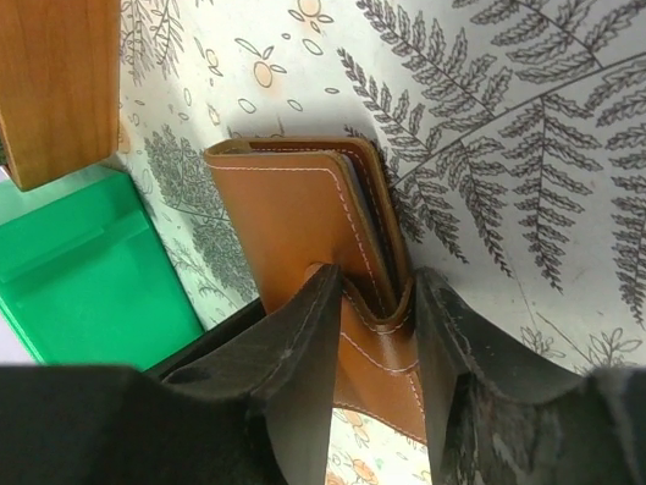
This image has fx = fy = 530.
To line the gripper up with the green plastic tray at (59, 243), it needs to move 6 inches left.
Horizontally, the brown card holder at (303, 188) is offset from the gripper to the left.
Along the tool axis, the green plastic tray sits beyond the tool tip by 3 inches.
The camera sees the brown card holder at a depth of 6 inches.
